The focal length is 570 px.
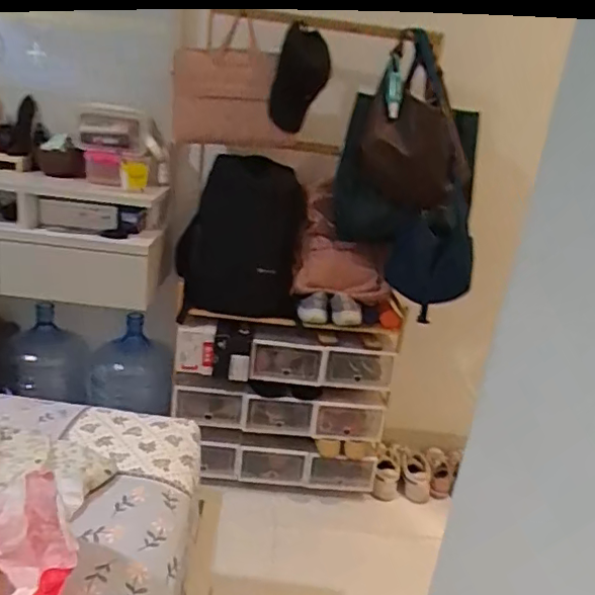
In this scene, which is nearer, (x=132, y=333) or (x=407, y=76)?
(x=407, y=76)

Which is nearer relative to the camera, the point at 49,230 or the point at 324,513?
the point at 49,230

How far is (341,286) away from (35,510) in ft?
3.526

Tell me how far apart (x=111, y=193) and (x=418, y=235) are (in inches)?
32.24

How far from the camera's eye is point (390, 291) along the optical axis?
65.50 inches

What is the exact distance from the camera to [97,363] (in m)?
1.704

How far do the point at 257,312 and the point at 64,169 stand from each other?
2.098 feet

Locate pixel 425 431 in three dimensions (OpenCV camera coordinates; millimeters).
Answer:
(424, 444, 1898)

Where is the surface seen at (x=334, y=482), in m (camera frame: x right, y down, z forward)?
(0.111, 0.556, 1.725)

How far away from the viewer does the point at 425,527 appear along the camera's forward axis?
1.727 metres

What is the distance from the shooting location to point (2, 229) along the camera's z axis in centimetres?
147.4

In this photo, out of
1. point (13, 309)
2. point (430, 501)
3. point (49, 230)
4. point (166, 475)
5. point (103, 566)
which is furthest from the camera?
point (430, 501)

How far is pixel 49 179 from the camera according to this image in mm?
1453

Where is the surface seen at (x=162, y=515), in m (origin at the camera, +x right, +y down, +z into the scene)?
(-0.201, 0.325, 0.853)

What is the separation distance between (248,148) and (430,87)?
19.41 inches

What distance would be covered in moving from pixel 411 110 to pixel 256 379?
32.29 inches

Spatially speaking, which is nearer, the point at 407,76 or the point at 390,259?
the point at 407,76

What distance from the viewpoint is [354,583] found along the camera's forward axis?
1704mm

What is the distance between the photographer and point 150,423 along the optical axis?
1052 millimetres

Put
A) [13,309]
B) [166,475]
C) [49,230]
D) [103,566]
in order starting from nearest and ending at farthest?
[103,566], [166,475], [49,230], [13,309]

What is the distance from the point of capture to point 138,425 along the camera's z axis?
1.035 m

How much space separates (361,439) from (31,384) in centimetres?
98.6

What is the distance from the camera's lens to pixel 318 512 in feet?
5.687
